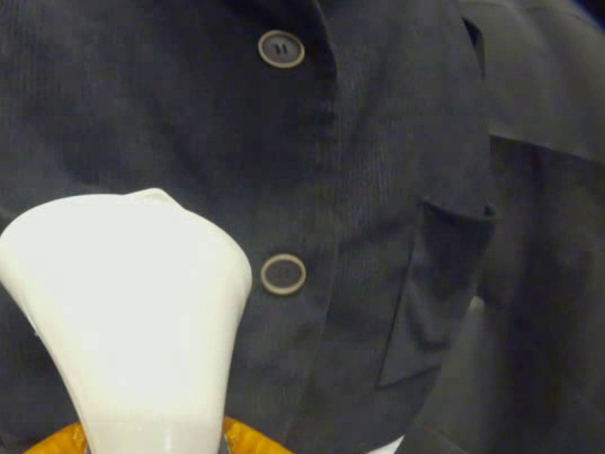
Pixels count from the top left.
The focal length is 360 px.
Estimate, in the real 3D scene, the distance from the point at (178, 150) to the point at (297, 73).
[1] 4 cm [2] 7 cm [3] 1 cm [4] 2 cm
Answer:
[2]
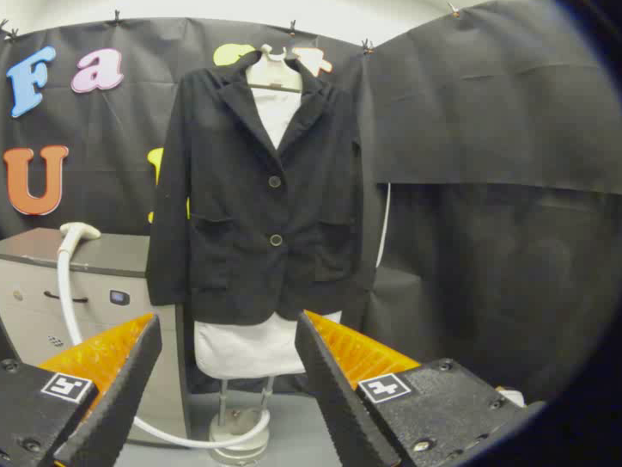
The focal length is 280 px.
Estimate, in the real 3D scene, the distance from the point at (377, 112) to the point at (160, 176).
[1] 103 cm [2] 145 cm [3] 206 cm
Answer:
[1]
